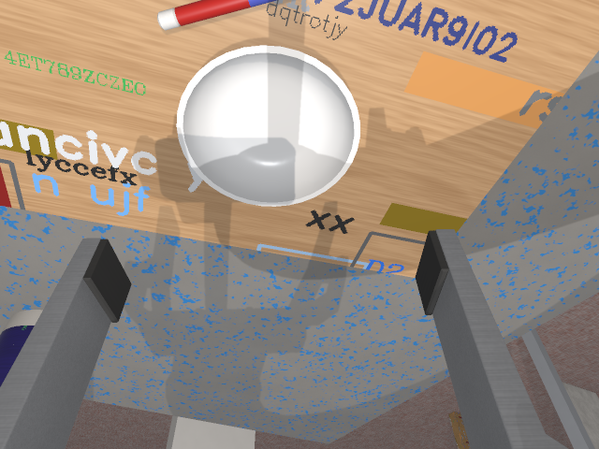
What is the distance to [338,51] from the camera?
7.51 inches

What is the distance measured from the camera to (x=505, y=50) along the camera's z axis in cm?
19.2

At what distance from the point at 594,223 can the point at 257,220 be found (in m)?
0.230

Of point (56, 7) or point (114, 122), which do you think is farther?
point (114, 122)

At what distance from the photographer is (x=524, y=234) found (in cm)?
28.3

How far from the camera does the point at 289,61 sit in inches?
7.19

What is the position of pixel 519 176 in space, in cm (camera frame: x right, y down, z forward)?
(13.5, -3.0, 24.7)

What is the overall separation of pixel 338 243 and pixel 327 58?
0.130m

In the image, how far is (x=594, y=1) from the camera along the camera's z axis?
6.99 inches

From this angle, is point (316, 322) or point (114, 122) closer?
point (114, 122)

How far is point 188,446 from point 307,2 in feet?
6.459

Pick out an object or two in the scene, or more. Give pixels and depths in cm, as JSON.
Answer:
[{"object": "bowl", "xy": [268, 125], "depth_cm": 21.3}]

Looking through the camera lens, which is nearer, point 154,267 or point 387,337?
point 154,267

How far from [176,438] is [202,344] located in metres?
1.661

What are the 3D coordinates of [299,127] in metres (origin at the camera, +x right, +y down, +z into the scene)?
(0.000, -0.051, 0.214)

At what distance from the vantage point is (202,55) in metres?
0.191

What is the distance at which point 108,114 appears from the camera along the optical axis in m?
0.211

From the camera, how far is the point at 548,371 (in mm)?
1533
